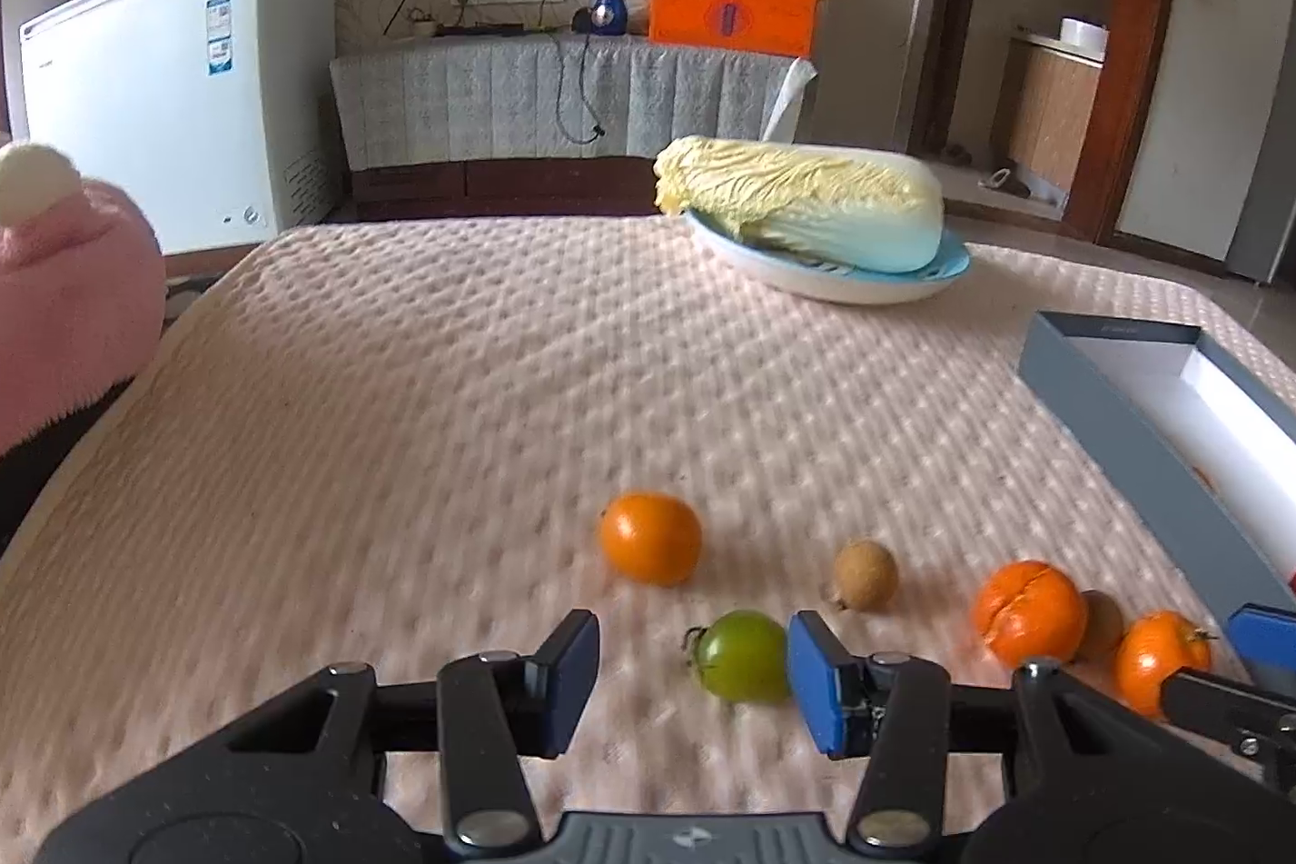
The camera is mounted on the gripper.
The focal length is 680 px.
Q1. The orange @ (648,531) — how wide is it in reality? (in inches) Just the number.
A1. 1.3

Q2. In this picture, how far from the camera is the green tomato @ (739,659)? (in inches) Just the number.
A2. 7.3

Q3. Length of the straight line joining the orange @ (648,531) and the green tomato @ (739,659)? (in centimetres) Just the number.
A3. 5.3

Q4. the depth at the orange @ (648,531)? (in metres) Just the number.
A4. 0.216

